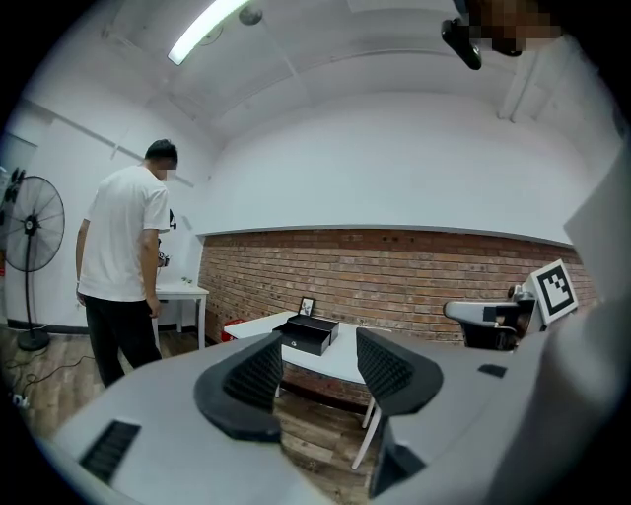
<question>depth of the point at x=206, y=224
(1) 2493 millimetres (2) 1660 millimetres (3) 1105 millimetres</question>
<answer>2</answer>
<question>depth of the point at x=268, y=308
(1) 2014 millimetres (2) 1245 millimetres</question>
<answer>2</answer>
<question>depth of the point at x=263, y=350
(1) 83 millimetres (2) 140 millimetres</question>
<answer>1</answer>
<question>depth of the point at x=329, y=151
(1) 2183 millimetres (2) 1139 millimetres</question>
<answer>2</answer>
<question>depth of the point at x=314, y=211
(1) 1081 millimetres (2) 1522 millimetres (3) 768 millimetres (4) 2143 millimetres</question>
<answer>1</answer>
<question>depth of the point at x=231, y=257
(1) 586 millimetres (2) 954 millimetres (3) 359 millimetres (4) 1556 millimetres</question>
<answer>4</answer>
